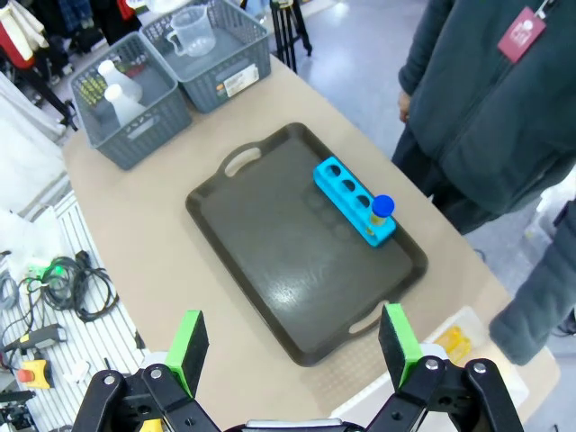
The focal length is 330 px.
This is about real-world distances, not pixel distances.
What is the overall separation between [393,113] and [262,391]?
5.337 feet

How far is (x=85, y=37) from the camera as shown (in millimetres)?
2021

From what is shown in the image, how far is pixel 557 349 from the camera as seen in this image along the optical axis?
1159 mm

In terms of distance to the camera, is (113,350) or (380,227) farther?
(113,350)

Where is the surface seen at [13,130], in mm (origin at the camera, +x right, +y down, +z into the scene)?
(-1485, -493, 1266)

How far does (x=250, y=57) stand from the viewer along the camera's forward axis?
64.0cm

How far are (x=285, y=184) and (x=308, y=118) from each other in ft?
0.54

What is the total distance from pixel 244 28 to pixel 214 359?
734 millimetres

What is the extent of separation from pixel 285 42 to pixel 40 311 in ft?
5.03

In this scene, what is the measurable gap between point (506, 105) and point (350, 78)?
1588 millimetres

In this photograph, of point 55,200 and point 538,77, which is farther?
point 55,200

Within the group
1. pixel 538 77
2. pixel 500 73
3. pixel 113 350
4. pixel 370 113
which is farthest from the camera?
pixel 370 113

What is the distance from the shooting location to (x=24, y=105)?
146.7 centimetres

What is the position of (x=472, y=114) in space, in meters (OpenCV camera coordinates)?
(0.311, -0.181, 0.475)

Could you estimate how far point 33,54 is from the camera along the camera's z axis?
46.77 inches

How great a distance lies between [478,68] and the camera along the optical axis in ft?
1.36

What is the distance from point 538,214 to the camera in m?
1.30

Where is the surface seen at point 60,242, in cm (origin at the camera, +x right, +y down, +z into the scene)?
(-64.8, 6.0, 77.3)

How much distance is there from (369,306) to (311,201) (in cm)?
21.9

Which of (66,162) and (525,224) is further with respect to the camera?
(525,224)

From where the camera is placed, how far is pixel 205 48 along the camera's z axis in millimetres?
756

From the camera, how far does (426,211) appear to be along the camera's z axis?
1.923ft

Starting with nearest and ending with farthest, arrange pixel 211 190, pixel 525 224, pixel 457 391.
pixel 457 391
pixel 211 190
pixel 525 224
